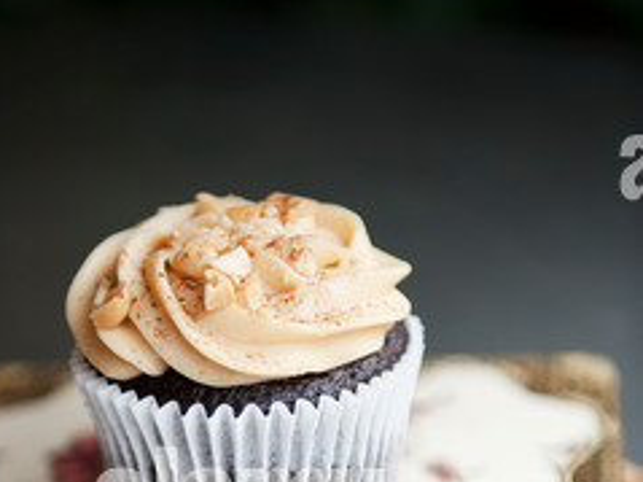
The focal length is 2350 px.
Q: What's the real length of the swirled frosting at column 235, row 292, longest dimension? Say it as you would aloud.
A: Seven centimetres.
Q: Guess how far the swirled frosting at column 235, row 292 is from the lens. Say it as you would aloud.
A: Forty-four centimetres.
